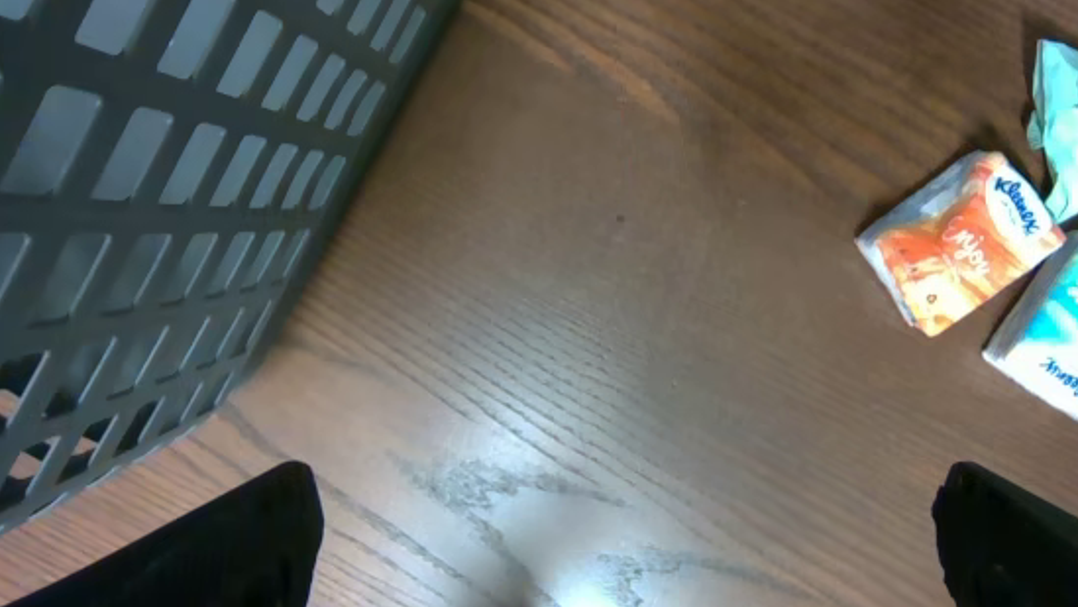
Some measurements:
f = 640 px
- Say the depth of the orange pack located at (967,234).
- Looks like 27.4cm.
- What would you say the width of the orange pack located at (967,234) is?
- 7.5cm
